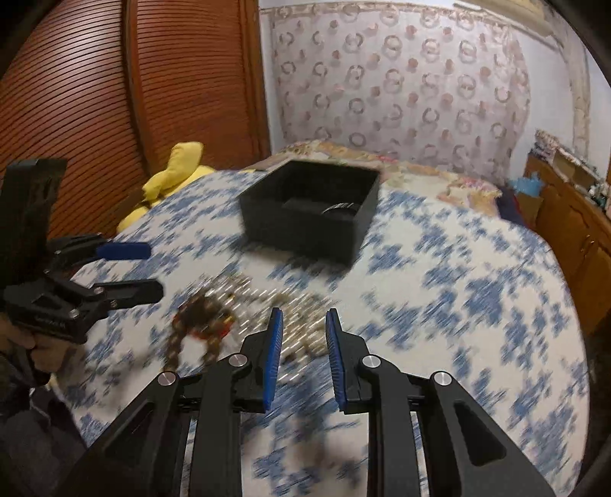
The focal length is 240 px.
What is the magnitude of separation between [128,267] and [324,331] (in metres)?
0.266

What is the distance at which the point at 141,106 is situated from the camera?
23.11 inches

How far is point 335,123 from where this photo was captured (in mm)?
1898

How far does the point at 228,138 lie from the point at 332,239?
45.68 inches

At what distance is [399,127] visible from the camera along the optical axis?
1.672 meters

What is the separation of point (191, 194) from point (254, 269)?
270 mm

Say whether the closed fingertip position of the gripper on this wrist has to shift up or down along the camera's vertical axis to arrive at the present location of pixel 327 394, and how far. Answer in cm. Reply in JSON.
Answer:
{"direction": "down", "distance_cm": 5.5}

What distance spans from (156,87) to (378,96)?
5.558ft

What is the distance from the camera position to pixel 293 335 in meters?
0.165

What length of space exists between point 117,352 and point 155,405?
0.177 metres

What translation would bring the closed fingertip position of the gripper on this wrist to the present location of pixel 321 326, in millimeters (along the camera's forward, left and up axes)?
(42, -12, -15)

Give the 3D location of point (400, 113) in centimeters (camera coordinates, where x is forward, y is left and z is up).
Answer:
(159.3, -80.5, 121.3)

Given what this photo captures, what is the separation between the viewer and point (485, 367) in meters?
0.130

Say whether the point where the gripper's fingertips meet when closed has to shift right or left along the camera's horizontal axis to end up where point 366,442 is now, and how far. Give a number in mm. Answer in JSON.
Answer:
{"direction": "right", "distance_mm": 38}

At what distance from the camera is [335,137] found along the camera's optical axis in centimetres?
198.3

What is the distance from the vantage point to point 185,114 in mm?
793

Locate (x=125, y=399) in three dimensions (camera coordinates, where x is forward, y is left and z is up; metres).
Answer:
(0.125, 0.148, -0.117)

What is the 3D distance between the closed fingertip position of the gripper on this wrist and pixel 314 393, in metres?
0.056

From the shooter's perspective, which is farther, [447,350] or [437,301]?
[437,301]

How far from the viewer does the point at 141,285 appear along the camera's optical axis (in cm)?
13.1

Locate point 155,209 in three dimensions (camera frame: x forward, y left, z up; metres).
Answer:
(0.374, 0.281, 0.091)

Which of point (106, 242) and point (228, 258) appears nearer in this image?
point (106, 242)

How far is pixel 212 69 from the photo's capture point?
0.802m

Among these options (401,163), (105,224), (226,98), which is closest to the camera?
(105,224)

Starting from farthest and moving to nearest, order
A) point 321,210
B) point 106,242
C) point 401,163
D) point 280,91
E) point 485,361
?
point 280,91 > point 401,163 > point 321,210 > point 106,242 > point 485,361

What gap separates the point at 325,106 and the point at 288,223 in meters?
2.100

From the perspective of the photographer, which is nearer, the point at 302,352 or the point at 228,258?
the point at 302,352
